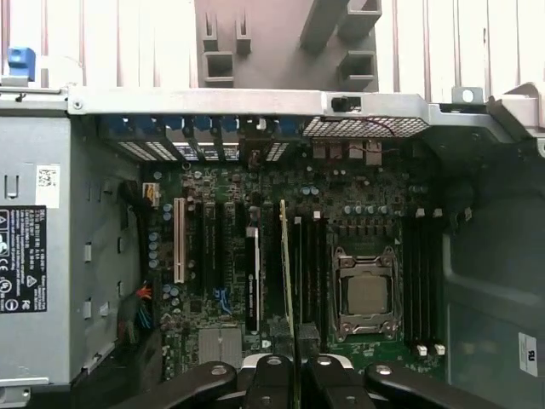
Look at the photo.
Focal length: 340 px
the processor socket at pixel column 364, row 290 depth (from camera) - 36.3cm
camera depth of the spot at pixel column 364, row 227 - 36.7cm
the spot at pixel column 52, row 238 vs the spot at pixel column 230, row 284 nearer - the spot at pixel column 52, row 238
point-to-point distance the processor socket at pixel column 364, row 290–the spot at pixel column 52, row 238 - 29.2cm
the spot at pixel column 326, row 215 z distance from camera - 36.8cm
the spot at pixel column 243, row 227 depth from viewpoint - 35.8cm
